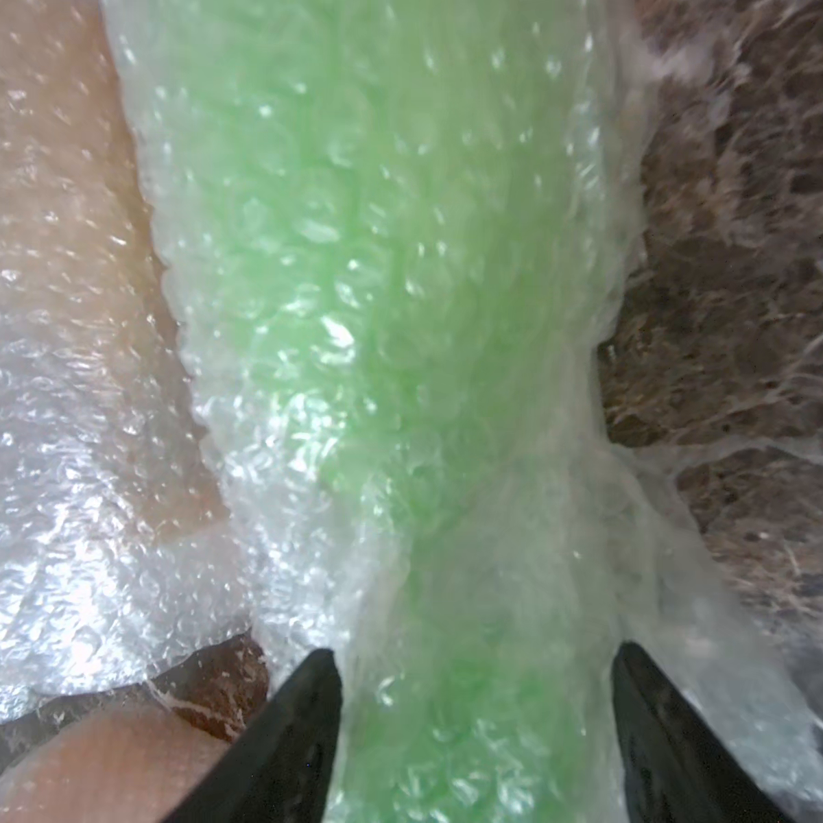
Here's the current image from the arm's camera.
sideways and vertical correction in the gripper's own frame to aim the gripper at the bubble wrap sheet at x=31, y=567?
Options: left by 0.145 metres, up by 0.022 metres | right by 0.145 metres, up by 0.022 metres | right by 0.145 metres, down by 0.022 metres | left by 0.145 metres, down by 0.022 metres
left by 0.145 metres, down by 0.022 metres
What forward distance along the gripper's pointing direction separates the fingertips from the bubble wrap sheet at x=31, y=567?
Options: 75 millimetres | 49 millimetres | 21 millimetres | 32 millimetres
49 millimetres
